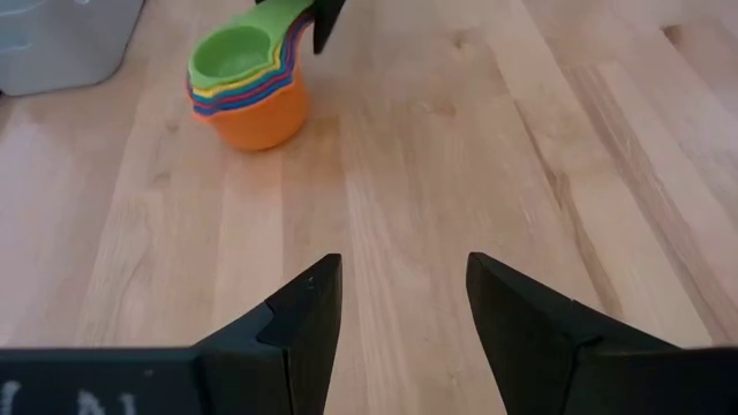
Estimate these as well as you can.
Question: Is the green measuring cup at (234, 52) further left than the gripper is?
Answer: yep

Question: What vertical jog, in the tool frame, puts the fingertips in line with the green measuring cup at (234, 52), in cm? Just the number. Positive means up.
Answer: 7.2

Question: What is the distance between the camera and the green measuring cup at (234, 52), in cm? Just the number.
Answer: 27.8

